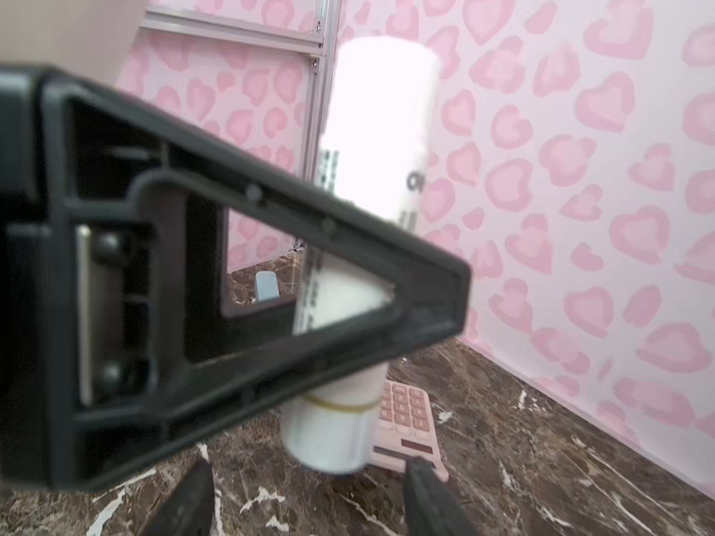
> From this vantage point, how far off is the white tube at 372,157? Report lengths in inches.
2.9
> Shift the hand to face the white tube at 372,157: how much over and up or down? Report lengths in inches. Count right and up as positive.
(+0.6, +2.7)
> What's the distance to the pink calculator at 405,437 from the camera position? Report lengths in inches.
15.6
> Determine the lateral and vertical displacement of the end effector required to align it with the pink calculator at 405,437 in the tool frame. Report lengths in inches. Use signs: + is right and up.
(+4.3, -10.5)
